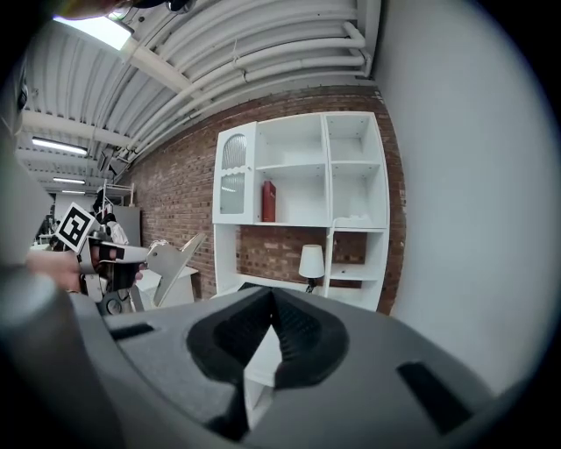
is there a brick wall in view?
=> yes, there's a brick wall in the background.
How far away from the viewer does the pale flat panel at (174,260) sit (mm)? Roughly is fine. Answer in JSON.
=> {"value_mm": 207}
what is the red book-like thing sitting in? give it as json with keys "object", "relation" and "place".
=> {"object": "red book-like thing", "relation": "in", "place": "white shelving unit"}
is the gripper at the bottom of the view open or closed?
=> the gripper looks open, with a gap between its dark fingers.
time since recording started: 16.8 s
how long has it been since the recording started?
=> it's been 16.8 s since the recording started.
